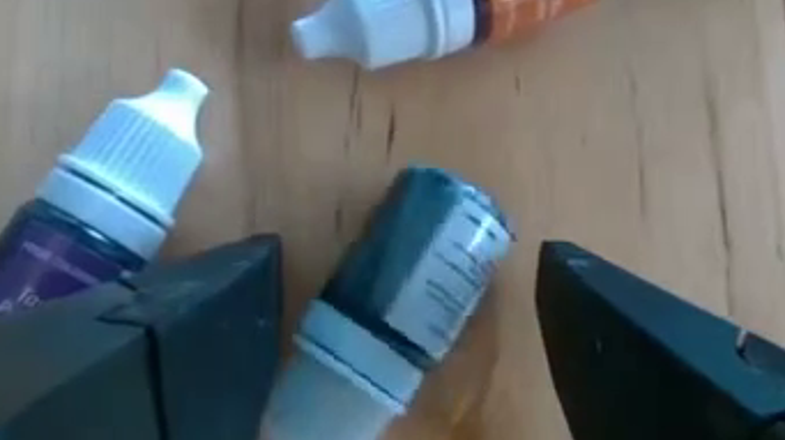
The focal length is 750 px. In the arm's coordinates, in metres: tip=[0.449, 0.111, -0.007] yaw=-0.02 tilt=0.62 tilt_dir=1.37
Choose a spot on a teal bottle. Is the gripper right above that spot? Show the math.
Teal bottle: at (401, 291)
Spot straight below the gripper: (419, 269)
Error right in the picture ≈ -0.006 m
Error up in the picture ≈ -0.004 m
Picture right, in the arm's axes = (cos(yaw), sin(yaw)) = (cos(-0.02), sin(-0.02)) = (1.000, -0.020)
Picture up, in the arm's axes = (-sin(yaw), cos(yaw)) = (0.020, 1.000)
Move = error right × picture right + error up × picture up = -0.006 × (1.000, -0.020) + (-0.004) × (0.020, 1.000) = (-0.006, -0.004) m
Goal = tip + move = (0.449, 0.111) + (-0.006, -0.004) = (0.443, 0.107) m
Distance to move = √((-0.006)² + (-0.004)²) = 0.007 m
Lined up (within 0.02 m)? 0.007 < 0.02, so yes
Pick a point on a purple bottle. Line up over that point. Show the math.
Purple bottle: at (70, 224)
Spot straight below the gripper: (419, 269)
Error right in the picture ≈ -0.046 m
Error up in the picture ≈ 0.003 m
Picture right, in the arm's axes = (cos(yaw), sin(yaw)) = (cos(-0.02), sin(-0.02)) = (1.000, -0.020)
Picture up, in the arm's axes = (-sin(yaw), cos(yaw)) = (0.020, 1.000)
Move = error right × picture right + error up × picture up = -0.046 × (1.000, -0.020) + 0.003 × (0.020, 1.000) = (-0.046, 0.004) m
Goal = tip + move = (0.449, 0.111) + (-0.046, 0.004) = (0.403, 0.115) m
Distance to move = √((-0.046)² + 0.004²) = 0.046 m
Lined up already (within 0.02 m)? 0.046 ≥ 0.02, so no
